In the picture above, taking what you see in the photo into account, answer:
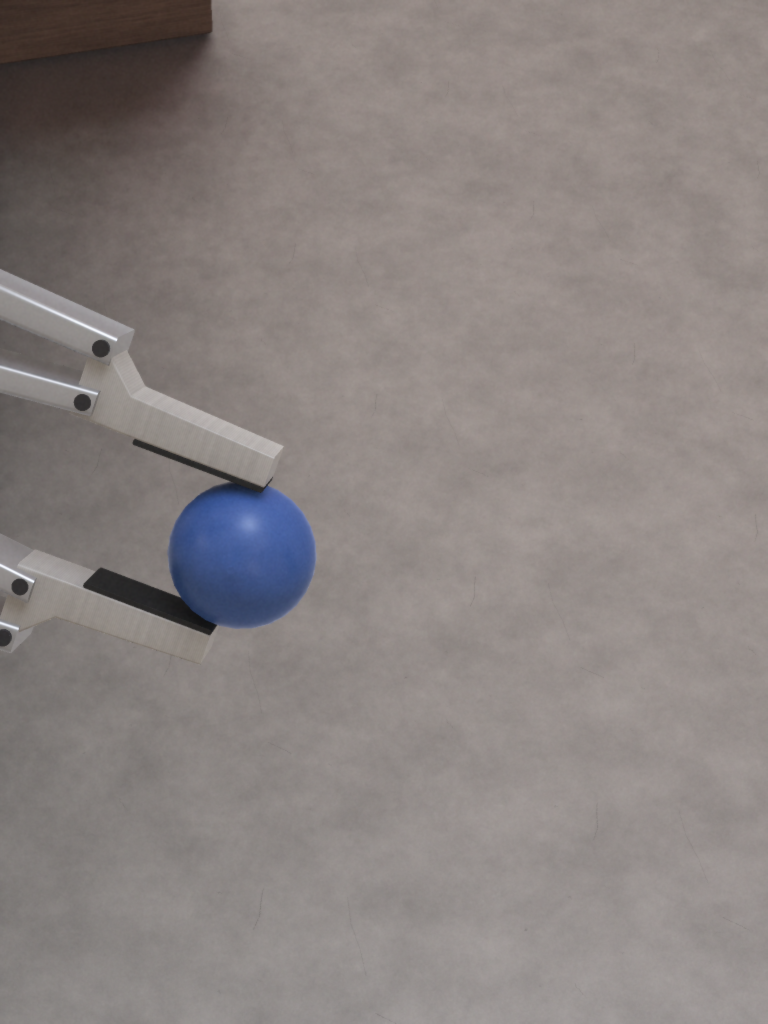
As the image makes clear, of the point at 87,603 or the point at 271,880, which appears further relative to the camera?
the point at 271,880

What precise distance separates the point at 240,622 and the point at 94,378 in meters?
0.075

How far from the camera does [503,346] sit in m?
2.062

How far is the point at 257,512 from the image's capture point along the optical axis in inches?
21.24

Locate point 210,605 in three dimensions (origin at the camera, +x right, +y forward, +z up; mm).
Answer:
(-45, 542, -25)

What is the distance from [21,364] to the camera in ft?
1.791

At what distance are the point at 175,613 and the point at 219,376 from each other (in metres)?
1.480

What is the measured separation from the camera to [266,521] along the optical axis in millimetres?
539

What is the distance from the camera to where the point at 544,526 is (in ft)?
6.102

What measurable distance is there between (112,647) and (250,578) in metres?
1.222

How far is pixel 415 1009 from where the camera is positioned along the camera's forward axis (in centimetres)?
147.1

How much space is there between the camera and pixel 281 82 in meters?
2.447

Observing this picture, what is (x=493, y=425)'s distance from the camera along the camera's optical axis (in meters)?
1.967

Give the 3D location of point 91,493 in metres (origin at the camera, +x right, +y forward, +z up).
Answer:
(-0.267, 1.886, 0.017)

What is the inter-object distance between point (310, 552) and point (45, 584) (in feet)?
0.234

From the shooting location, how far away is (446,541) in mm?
1843

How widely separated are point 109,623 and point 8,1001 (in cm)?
99.3

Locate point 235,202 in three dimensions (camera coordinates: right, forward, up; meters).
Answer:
(-0.162, 2.252, 0.337)

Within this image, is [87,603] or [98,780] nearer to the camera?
[87,603]

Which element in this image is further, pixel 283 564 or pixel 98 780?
pixel 98 780

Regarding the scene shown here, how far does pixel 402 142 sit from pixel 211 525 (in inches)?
73.26
